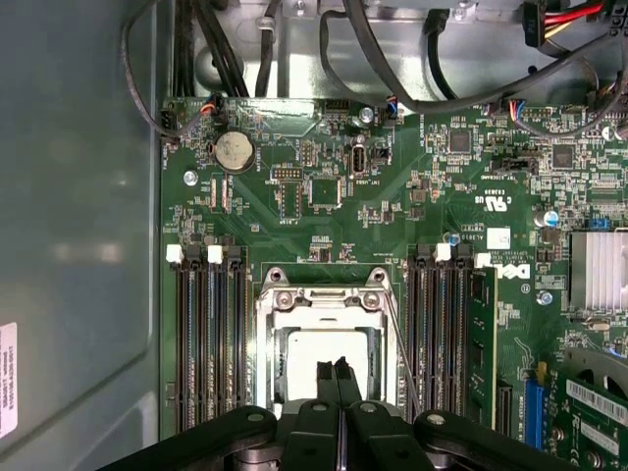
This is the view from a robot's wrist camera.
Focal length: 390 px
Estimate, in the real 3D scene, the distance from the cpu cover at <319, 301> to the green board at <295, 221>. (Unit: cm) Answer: 4.5 cm
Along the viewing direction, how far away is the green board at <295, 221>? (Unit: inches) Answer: 8.3 in
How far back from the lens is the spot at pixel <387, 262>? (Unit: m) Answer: 0.212 m
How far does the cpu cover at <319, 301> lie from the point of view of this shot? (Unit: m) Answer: 0.205 m
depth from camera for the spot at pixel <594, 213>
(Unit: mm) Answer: 215 mm
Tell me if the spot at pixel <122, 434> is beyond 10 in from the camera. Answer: No
